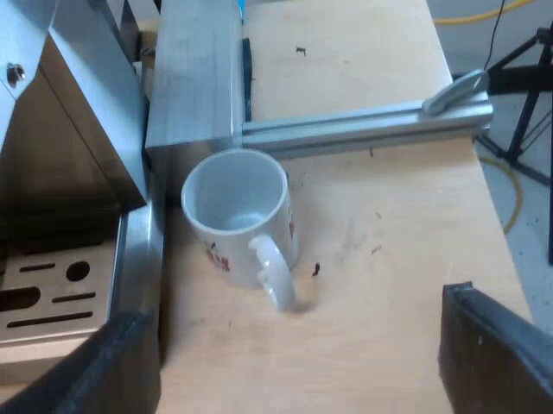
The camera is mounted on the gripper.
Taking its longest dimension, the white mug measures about 0.12 metres.
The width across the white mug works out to 0.08 metres.
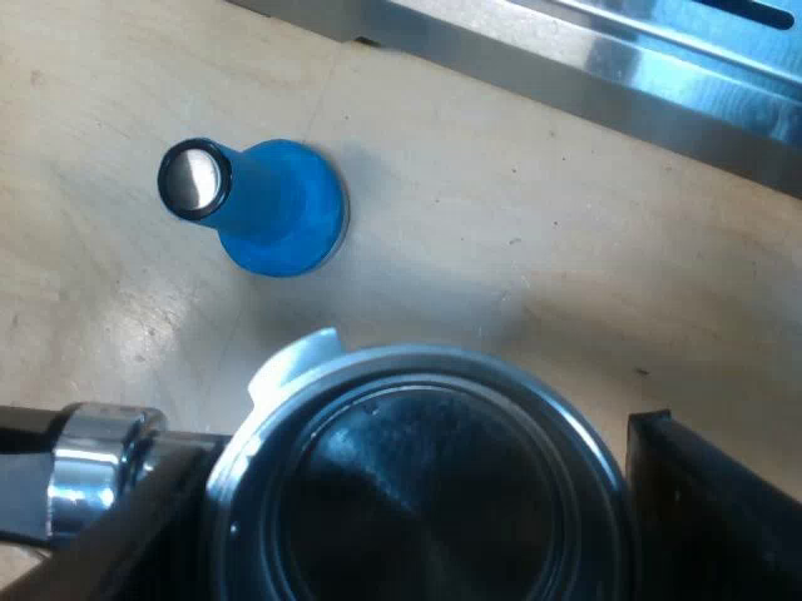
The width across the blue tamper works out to 0.05 metres.
